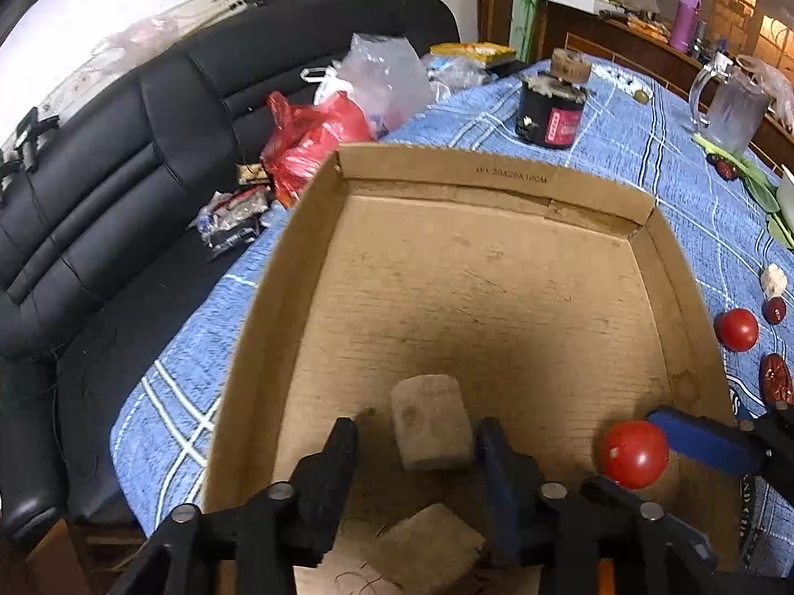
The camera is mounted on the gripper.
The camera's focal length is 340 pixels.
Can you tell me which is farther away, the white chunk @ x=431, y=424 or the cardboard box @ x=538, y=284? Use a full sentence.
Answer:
Between the white chunk @ x=431, y=424 and the cardboard box @ x=538, y=284, the one lying at greater depth is the cardboard box.
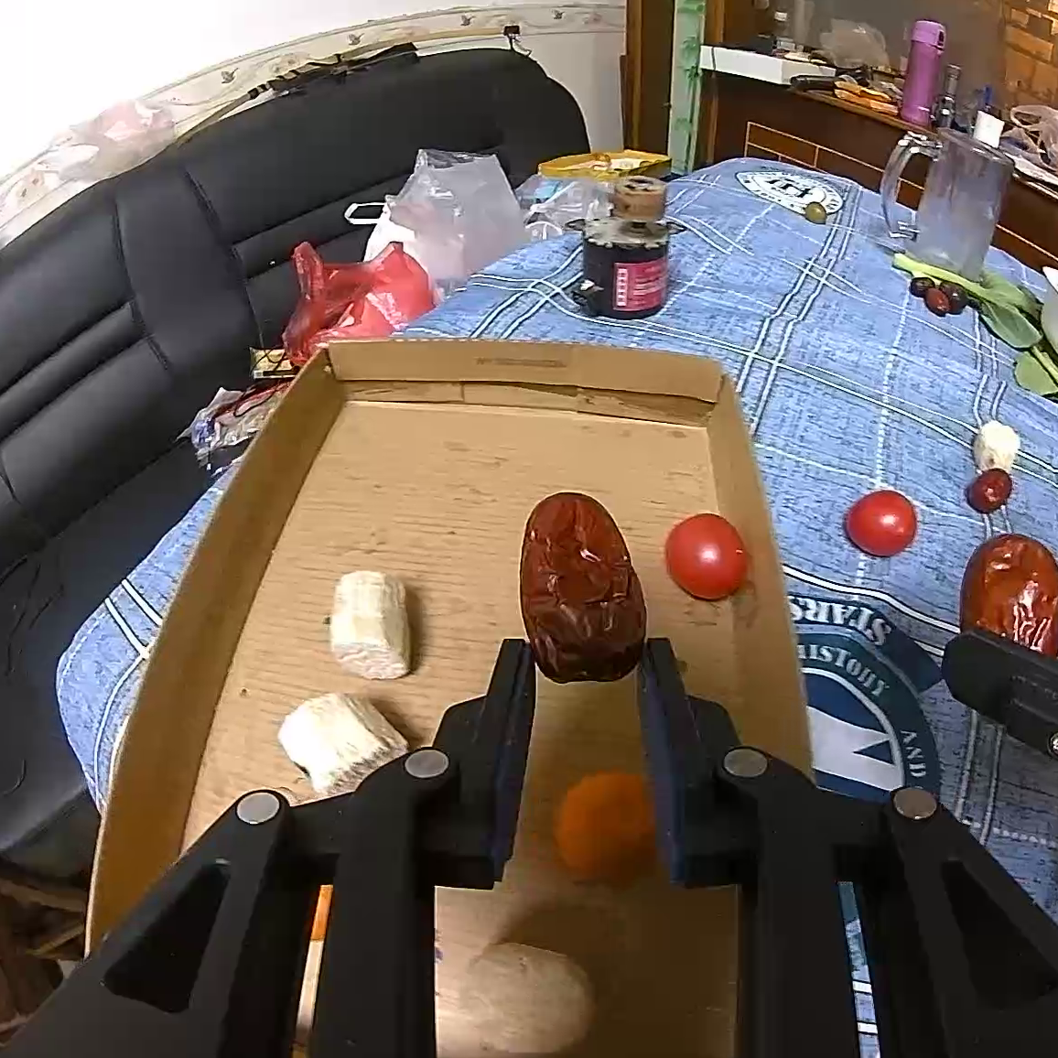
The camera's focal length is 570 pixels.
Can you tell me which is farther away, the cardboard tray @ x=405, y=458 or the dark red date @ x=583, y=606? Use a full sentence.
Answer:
Between the cardboard tray @ x=405, y=458 and the dark red date @ x=583, y=606, the one lying at greater depth is the cardboard tray.
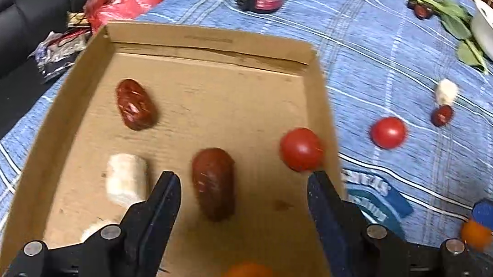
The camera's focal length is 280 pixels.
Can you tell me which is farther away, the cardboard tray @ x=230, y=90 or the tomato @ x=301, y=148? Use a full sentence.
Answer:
Between the cardboard tray @ x=230, y=90 and the tomato @ x=301, y=148, the one lying at greater depth is the cardboard tray.
